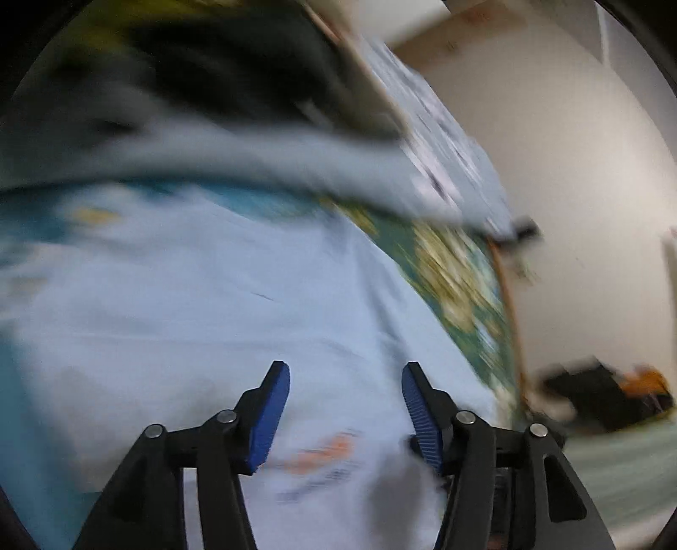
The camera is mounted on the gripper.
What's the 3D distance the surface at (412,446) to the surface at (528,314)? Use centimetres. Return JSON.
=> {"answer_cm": 193.1}
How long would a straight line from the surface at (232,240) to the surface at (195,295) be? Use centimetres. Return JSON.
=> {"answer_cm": 5.4}
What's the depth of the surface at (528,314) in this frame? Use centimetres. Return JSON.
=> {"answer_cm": 162.5}
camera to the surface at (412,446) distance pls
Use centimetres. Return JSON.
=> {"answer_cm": 26.0}
